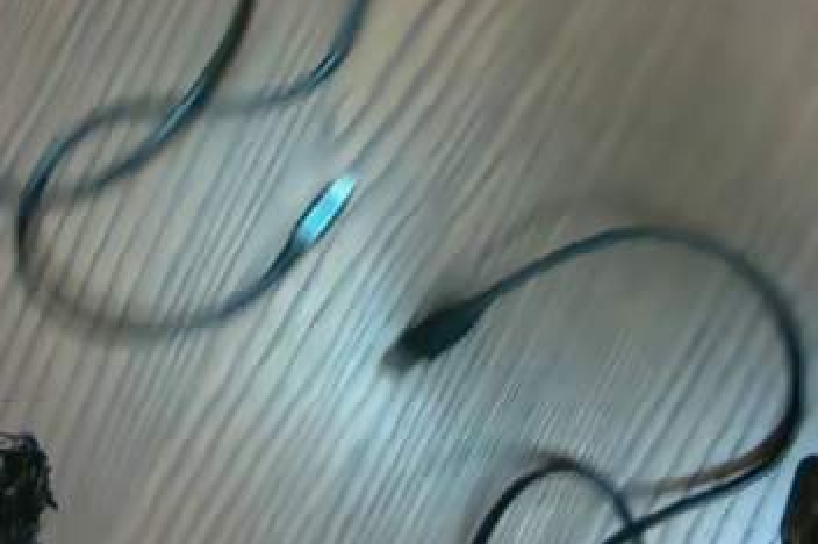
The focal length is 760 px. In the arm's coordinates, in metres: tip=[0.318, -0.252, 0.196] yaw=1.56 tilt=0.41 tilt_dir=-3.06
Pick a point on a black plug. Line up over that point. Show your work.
Black plug: at (428, 342)
Where the gripper would land: (445, 299)
Offset right in the picture ~ -0.006 m
Offset up in the picture ~ -0.017 m
Picture right, in the arm's axes = (cos(yaw), sin(yaw)) = (cos(1.56), sin(1.56)) = (0.011, 1.000)
Picture up, in the arm's axes = (-sin(yaw), cos(yaw)) = (-1.000, 0.011)
Move = offset right * picture right + offset up * picture up = -0.006 * (0.011, 1.000) + (-0.017) * (-1.000, 0.011) = (0.017, -0.006) m
New position = tip + move = (0.318, -0.252) + (0.017, -0.006) = (0.335, -0.258) m
Length of the move = sqrt(0.017**2 + (-0.006)**2) = 0.018 m
Lined up before moving (within 0.02 m)? 0.018 < 0.02, so yes
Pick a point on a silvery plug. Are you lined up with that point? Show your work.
Silvery plug: at (324, 210)
Where the gripper would land: (445, 299)
Offset right in the picture ~ -0.047 m
Offset up in the picture ~ 0.034 m
Picture right, in the arm's axes = (cos(yaw), sin(yaw)) = (cos(1.56), sin(1.56)) = (0.011, 1.000)
Picture up, in the arm's axes = (-sin(yaw), cos(yaw)) = (-1.000, 0.011)
Move = offset right * picture right + offset up * picture up = -0.047 * (0.011, 1.000) + 0.034 * (-1.000, 0.011) = (-0.035, -0.047) m
New position = tip + move = (0.318, -0.252) + (-0.035, -0.047) = (0.283, -0.299) m
Length of the move = sqrt((-0.035)**2 + (-0.047)**2) = 0.059 m
Lined up (within 0.02 m)? 0.059 >= 0.02, so no
